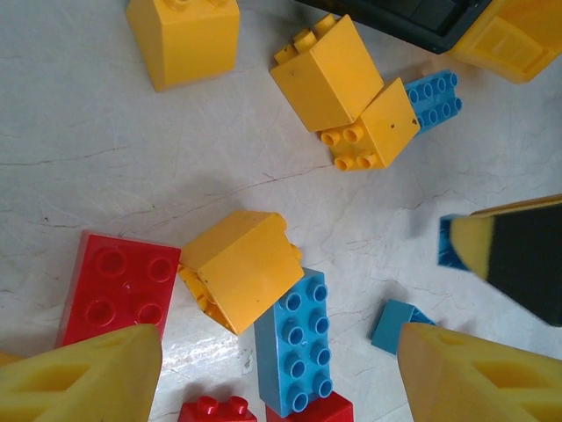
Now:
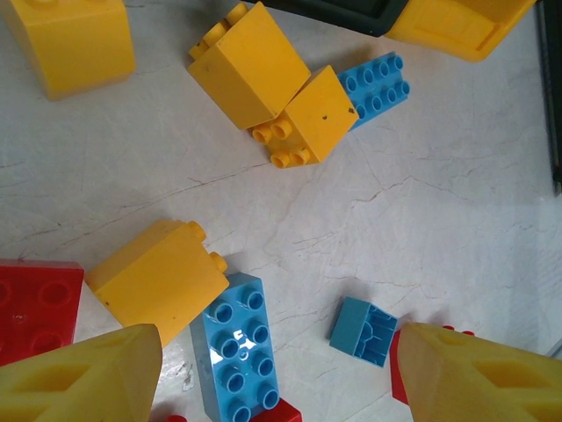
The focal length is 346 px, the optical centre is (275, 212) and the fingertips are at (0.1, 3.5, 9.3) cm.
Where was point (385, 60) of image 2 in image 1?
[442, 76]
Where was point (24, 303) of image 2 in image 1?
[134, 275]
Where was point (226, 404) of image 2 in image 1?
[286, 390]
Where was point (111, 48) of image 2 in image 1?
[220, 48]
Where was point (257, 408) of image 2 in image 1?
[312, 396]
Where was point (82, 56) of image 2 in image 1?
[196, 53]
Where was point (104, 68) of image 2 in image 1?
[210, 65]
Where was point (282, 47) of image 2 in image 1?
[362, 58]
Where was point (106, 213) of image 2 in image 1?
[192, 199]
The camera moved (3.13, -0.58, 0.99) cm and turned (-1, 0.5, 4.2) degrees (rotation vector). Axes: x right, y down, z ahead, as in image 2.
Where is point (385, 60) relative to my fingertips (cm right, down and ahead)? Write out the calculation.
Match in image 1: (442, 76)
Lens distortion: small
Without the rotation = (442, 76) rotated by (1, -0.5, -4.2) degrees = (429, 58)
Disparity in x = 429 − 385 = 44 px
Pixels from centre = 429 − 275 = 154 px
Depth = (focal length × move right − pixels from centre × move ahead) ÷ disparity = (346 × 3.13 − 154 × 0.99) ÷ 44 = (1082.98 − 152.46) ÷ 44 = 930.52 ÷ 44 = 21.1 cm
Right of the camera = (x − centre x) × depth ÷ focal length = (385 − 275) × 21.1 ÷ 346 = 6.7 cm
Down from the camera = (y − centre y) × depth ÷ focal length = (60 − 212) × 21.1 ÷ 346 = -9.3 cm
Offset = (right, down, depth) − fingertips = (6.7, -9.3, 21.1) − (0.1, 3.5, 9.3) = (6.6, -12.8, 11.8) cm
Would closing now pinch that exact spot? no
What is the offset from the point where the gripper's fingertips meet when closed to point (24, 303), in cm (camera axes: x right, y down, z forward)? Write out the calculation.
Match in image 1: (134, 275)
Lens distortion: small
Without the rotation = (134, 275) rotated by (1, -0.5, -4.2) degrees = (136, 279)
Disparity in x = 136 − 24 = 112 px
Pixels from centre = 136 − 275 = -139 px
Depth = (focal length × move right − pixels from centre × move ahead) ÷ disparity = (346 × 3.13 − (-139) × 0.99) ÷ 112 = (1082.98 − (-137.61)) ÷ 112 = 1220.59 ÷ 112 = 10.9 cm
Right of the camera ≈ -8.1 cm
Down from the camera ≈ 2.9 cm
Offset = (right, down, depth) − fingertips = (-8.1, 2.9, 10.9) − (0.1, 3.5, 9.3) = (-8.2, -0.6, 1.6) cm
Would closing now pinch that exact spot? no
